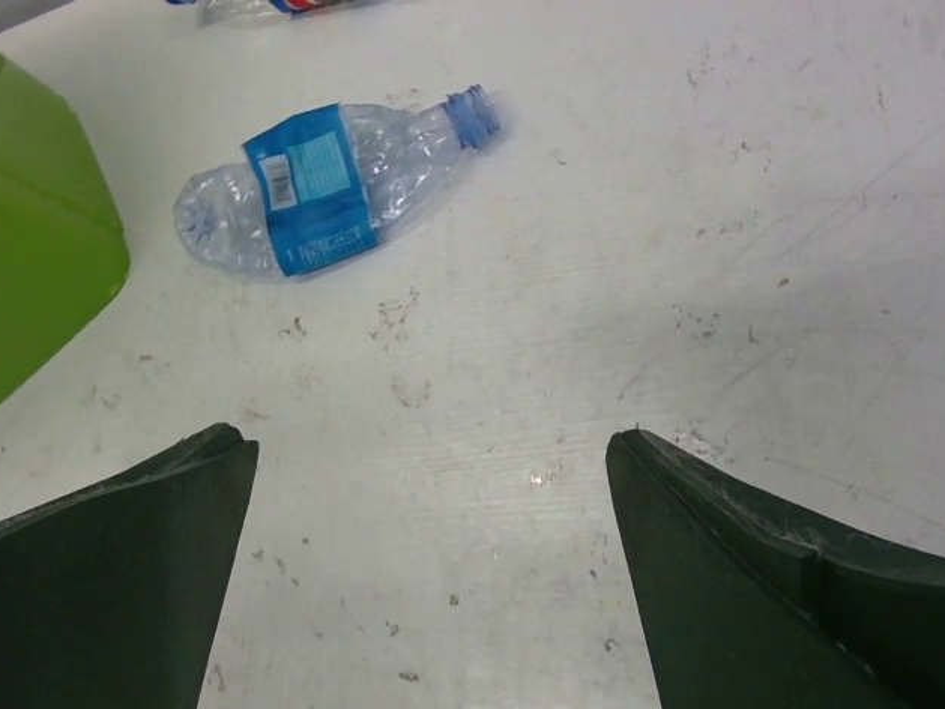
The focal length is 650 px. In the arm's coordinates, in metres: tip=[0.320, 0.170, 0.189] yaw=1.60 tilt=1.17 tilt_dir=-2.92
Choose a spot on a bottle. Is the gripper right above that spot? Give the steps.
Bottle: at (284, 236)
Spot straight below the gripper: (589, 489)
Gap right in the image ~ -0.168 m
Gap up in the image ~ 0.151 m
Image right, in the arm's axes = (cos(yaw), sin(yaw)) = (cos(1.60), sin(1.60)) = (-0.029, 1.000)
Image up, in the arm's axes = (-sin(yaw), cos(yaw)) = (-1.000, -0.029)
Move = gap right * image right + gap up * image up = -0.168 * (-0.029, 1.000) + 0.151 * (-1.000, -0.029) = (-0.146, -0.172) m
Target = tip + move = (0.320, 0.170) + (-0.146, -0.172) = (0.174, -0.002) m
Length of the move = sqrt((-0.146)**2 + (-0.172)**2) = 0.226 m
Lined up (within 0.02 m)? 0.226 >= 0.02, so no
